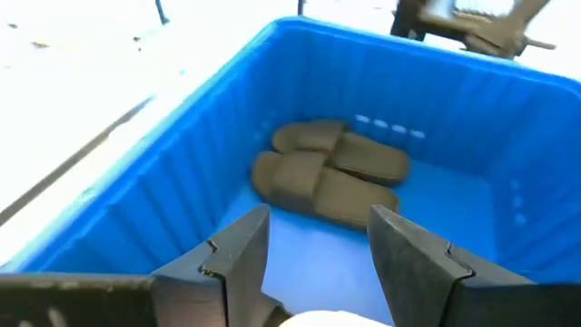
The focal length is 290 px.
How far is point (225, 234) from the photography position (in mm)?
78

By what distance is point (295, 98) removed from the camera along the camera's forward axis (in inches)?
21.82

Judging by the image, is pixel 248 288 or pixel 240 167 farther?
pixel 240 167

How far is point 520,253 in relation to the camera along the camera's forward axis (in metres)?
0.380

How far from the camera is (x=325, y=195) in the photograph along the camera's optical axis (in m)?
0.443

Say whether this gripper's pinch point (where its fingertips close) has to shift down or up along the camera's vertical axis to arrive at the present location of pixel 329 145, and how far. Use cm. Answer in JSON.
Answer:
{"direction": "up", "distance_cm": 5.3}

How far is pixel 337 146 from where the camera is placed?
514 mm

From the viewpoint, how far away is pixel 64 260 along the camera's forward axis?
21.8 cm

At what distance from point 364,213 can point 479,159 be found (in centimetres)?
24.0

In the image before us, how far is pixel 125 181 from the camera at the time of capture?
0.259 meters

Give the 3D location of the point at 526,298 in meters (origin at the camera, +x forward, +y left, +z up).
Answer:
(0.042, -0.034, -0.019)

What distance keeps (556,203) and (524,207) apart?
0.171 feet

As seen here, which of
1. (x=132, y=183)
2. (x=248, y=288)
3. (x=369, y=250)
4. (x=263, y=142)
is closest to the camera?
(x=248, y=288)

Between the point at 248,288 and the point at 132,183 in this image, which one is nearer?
the point at 248,288

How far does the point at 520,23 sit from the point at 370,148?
379mm

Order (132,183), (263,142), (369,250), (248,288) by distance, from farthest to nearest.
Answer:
(263,142)
(369,250)
(132,183)
(248,288)

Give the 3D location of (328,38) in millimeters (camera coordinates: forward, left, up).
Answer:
(461, -55, 201)

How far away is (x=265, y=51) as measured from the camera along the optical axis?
0.432 m

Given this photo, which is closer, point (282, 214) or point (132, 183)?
point (132, 183)

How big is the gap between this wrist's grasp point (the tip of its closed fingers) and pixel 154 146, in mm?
227

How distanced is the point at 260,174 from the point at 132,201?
0.225m

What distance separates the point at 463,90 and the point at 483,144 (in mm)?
107

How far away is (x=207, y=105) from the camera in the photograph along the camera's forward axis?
337 mm

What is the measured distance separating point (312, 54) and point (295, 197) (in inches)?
9.50

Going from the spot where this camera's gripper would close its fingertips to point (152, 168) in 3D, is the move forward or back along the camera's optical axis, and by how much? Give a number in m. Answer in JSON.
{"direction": "forward", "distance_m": 0.173}

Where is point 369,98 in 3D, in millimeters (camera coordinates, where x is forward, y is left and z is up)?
(507, -131, 117)

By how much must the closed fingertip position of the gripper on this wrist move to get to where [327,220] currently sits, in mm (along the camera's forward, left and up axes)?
(333, -41, -62)
